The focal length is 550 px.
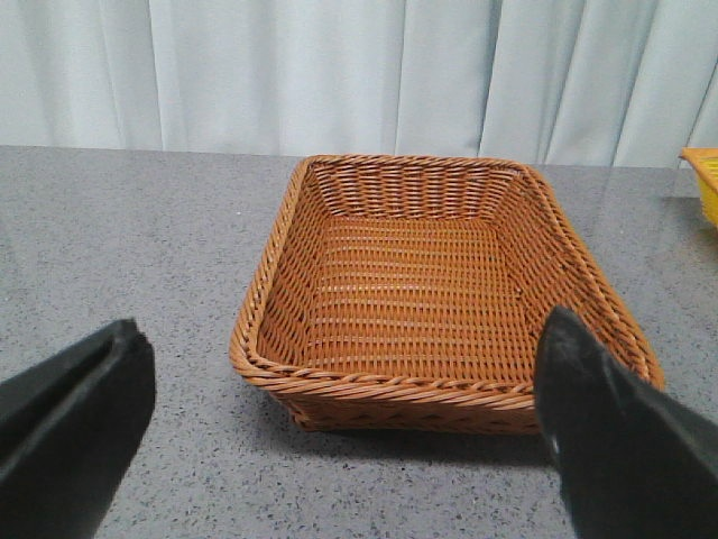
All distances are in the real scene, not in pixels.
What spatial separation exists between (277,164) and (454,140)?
24.2 cm

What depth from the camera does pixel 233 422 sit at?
348 millimetres

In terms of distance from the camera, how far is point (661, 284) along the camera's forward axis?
1.658 feet

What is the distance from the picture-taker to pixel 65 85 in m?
0.708

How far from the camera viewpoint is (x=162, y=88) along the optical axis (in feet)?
2.313

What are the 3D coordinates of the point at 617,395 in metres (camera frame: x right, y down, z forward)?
(0.037, 0.021, 0.079)

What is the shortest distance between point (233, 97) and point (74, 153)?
9.19 inches

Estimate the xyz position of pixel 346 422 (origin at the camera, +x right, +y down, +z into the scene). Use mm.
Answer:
(-8, 107, 331)

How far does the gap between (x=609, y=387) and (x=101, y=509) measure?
7.8 cm

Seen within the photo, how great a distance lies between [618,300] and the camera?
1.193 feet

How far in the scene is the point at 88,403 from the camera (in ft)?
0.254

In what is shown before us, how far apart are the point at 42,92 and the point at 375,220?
477 millimetres

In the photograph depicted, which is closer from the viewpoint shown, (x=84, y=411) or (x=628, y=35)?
(x=84, y=411)

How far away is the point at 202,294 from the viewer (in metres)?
0.468

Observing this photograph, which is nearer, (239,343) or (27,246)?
(239,343)

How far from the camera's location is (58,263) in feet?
1.656

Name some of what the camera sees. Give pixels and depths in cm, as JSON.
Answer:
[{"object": "brown basket", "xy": [436, 292], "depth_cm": 46.2}]

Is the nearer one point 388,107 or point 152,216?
point 152,216
